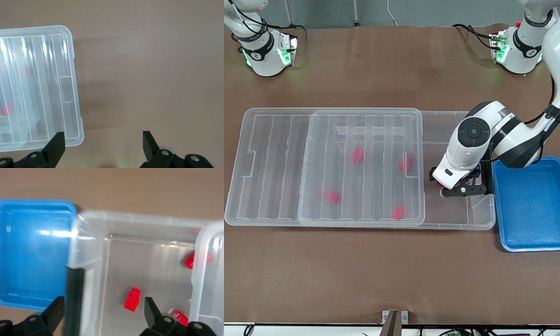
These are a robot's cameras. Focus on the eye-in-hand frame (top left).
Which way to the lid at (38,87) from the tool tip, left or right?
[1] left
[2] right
1

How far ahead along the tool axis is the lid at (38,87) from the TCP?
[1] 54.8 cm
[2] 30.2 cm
2

